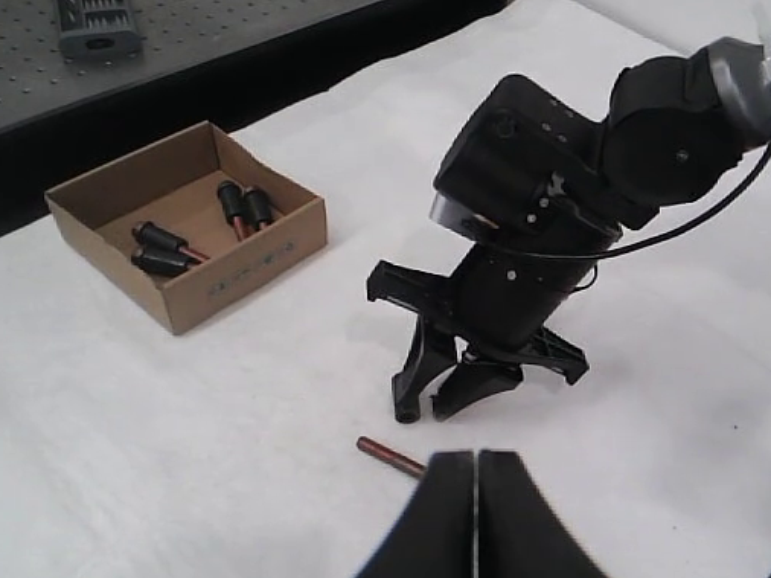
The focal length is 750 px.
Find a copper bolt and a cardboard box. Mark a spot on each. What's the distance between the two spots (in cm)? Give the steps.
Copper bolt: at (390, 456), depth: about 50.2 cm
Cardboard box: at (166, 182), depth: about 66.0 cm
Gap across the image: about 29.6 cm
Depth gap = 66.0 - 50.2 = 15.8 cm
Total distance = sqrt(gap across the image^2 + depth gap^2) = sqrt(29.6^2 + 15.8^2) = 33.6 cm
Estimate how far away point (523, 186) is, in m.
0.385
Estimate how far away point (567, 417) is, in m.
0.543
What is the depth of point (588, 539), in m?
0.482
